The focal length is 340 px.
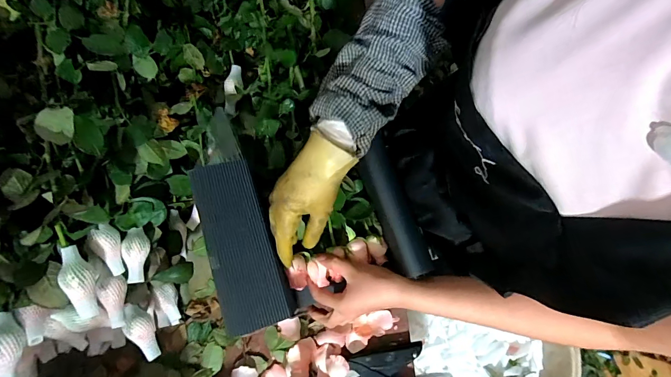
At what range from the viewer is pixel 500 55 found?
8.77 inches

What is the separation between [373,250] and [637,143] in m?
0.336

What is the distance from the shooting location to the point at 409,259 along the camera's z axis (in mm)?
483

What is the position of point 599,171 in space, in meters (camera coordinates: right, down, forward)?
(0.162, -0.010, 0.206)

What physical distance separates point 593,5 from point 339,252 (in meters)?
0.379

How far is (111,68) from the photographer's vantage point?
1.513ft

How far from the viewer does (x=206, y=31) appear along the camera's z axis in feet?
2.087

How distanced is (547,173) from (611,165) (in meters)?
0.035

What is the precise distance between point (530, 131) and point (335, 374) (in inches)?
18.84

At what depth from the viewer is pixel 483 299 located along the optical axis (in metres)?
0.398

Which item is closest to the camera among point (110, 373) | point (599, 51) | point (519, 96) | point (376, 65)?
point (599, 51)

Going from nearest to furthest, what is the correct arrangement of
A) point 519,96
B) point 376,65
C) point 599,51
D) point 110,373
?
1. point 599,51
2. point 519,96
3. point 376,65
4. point 110,373

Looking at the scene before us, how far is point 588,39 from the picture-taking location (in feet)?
0.601

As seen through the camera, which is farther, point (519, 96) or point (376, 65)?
point (376, 65)

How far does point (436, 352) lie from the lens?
1115mm

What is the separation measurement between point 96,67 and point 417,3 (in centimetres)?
42.4

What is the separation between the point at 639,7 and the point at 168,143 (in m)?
0.532

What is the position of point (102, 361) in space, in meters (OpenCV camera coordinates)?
(-0.374, 0.279, 0.541)

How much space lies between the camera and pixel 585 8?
0.181 meters

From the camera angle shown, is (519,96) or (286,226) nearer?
(519,96)

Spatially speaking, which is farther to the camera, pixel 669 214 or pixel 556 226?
pixel 556 226

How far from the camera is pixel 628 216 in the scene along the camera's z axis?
0.199 m

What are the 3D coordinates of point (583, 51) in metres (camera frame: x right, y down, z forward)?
(0.138, -0.076, 0.187)
